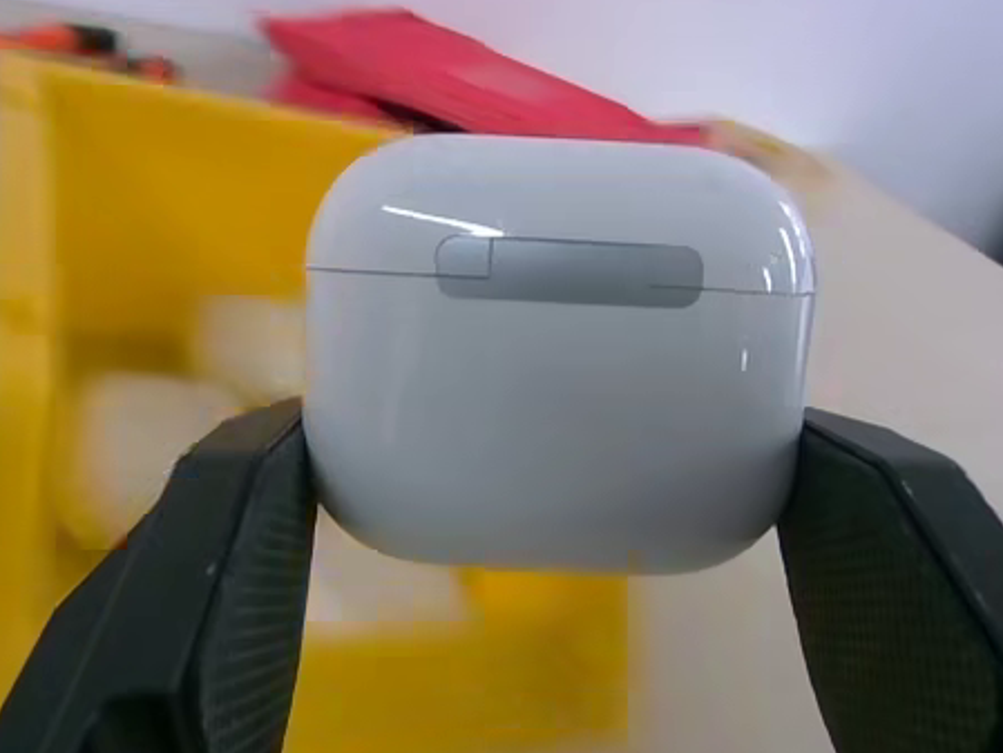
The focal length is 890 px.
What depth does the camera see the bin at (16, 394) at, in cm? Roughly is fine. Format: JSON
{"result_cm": 14}
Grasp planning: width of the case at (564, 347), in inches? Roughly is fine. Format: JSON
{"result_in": 2}
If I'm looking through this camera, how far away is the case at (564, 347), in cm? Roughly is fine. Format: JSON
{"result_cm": 9}
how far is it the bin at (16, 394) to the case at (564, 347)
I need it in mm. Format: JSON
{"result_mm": 103}
